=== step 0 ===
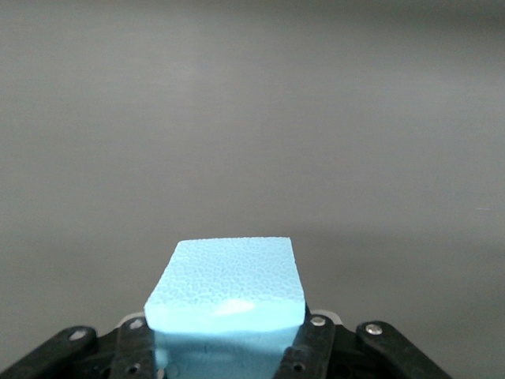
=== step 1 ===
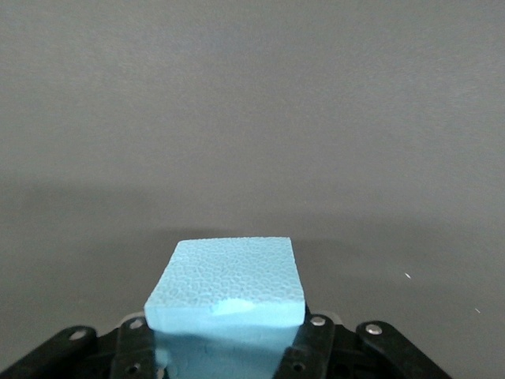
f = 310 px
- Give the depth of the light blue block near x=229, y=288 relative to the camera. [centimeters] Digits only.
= 12
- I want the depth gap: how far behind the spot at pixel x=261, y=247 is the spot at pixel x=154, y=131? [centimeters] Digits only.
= 7
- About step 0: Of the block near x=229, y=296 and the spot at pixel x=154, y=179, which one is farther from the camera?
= spot at pixel x=154, y=179
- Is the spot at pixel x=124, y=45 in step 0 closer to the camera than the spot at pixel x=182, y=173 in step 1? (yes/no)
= No
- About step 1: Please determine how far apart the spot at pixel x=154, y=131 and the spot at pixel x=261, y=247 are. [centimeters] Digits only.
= 12
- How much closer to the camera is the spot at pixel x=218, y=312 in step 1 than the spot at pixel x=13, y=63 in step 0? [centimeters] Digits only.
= 40
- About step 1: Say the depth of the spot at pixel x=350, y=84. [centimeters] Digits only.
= 21
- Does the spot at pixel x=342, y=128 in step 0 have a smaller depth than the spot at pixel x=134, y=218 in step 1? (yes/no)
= No
